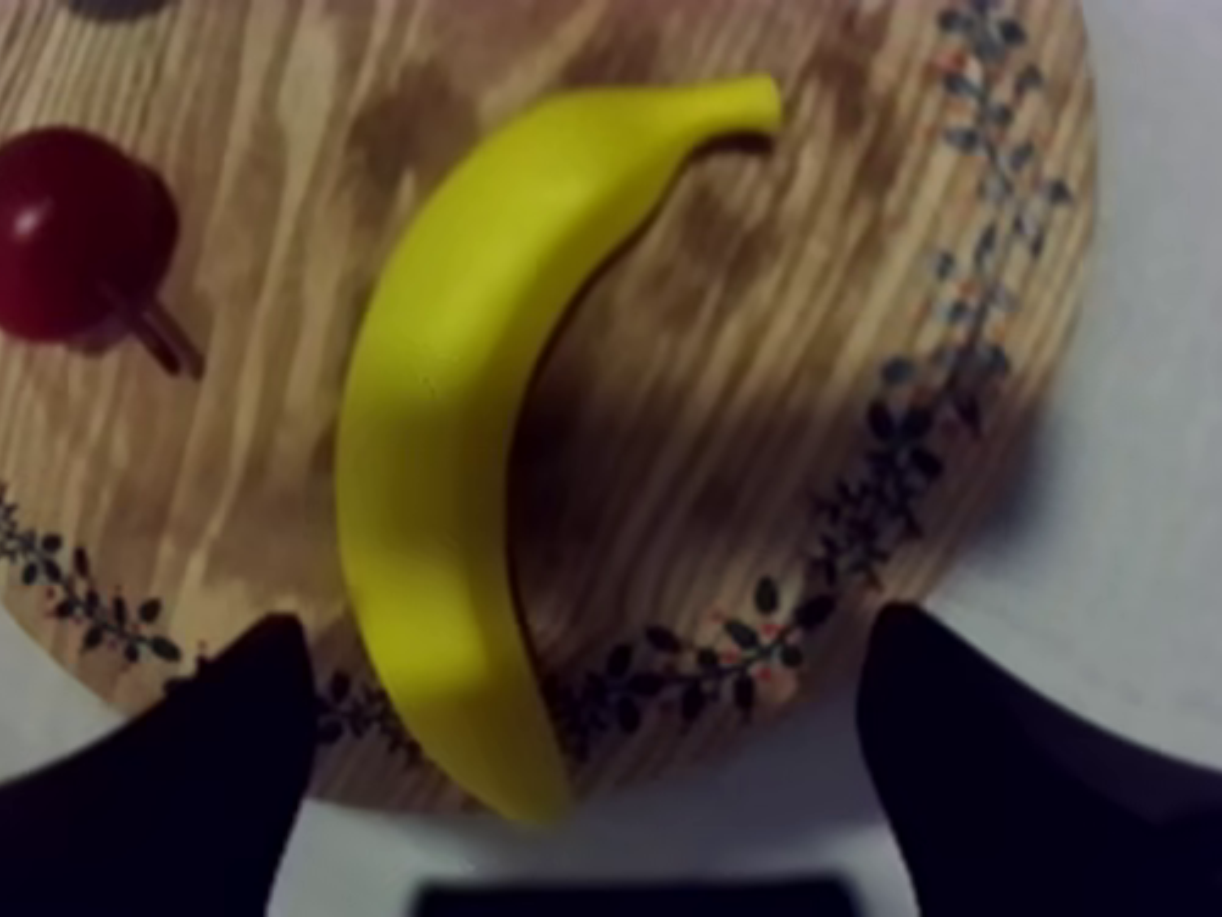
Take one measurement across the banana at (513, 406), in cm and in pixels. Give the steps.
Real size: about 13.5 cm
Edges: (412, 735), (611, 89)
Size in pixels = sqrt((611 - 412)^2 + (735 - 89)^2) = 676 px
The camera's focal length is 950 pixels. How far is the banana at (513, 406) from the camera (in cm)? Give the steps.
Distance = focal length * real size / size in pixels = 950 * 13.5 / 676 = 19.0 cm
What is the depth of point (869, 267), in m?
0.19
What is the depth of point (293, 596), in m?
0.22
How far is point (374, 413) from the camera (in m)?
0.17
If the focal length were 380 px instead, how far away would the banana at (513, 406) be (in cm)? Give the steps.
Distance = focal length * real size / size in pixels = 380 * 13.5 / 676 = 7.6 cm
